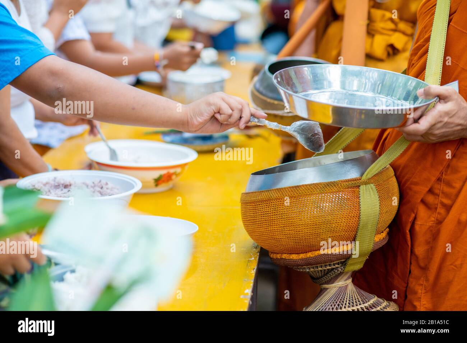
what length is the silver metal tray at <350, 95>
0.25 m
What distance is the white bowl at <89, 176> from the camera at?
1.31 m
Guess the length of the orange woven bowl cover.
0.24 m
